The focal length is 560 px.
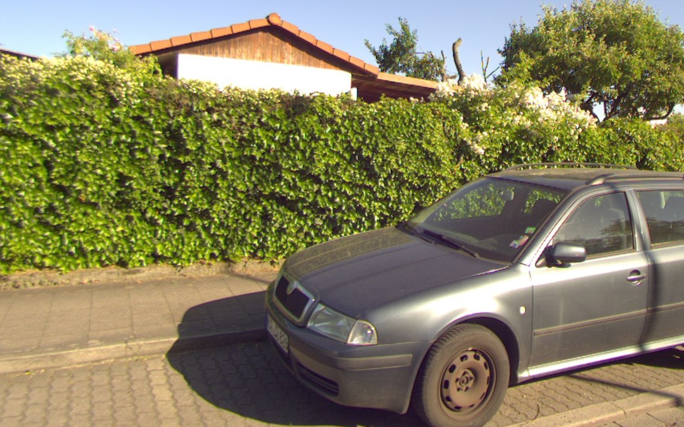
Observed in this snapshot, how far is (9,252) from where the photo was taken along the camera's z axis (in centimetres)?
576

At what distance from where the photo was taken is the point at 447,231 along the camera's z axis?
12.5 feet

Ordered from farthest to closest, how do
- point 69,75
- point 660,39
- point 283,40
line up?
1. point 660,39
2. point 283,40
3. point 69,75

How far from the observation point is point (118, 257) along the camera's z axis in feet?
20.0

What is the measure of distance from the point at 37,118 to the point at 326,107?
2830mm

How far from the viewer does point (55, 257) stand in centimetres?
586

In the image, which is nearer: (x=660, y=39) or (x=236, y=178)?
(x=236, y=178)

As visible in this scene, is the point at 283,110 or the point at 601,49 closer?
the point at 283,110

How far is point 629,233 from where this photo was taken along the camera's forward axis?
12.1 ft

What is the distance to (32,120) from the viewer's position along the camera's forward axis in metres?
5.51

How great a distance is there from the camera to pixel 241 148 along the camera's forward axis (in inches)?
247

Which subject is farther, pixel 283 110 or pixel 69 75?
pixel 283 110

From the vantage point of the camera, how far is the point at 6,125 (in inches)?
220

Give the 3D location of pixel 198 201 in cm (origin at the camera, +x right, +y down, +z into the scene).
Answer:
(-151, -13, 623)

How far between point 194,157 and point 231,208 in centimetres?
71

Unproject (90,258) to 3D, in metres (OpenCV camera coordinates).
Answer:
(-2.50, 0.42, 6.01)

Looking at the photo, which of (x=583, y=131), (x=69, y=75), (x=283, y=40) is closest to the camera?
(x=69, y=75)

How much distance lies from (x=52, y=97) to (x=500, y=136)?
5.26m

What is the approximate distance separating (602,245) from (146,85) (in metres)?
4.74

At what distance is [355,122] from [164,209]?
229cm

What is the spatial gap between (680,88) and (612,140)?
466 centimetres

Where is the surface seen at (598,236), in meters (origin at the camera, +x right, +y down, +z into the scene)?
(1.98, 0.17, 4.18)

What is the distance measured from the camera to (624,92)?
1276 cm
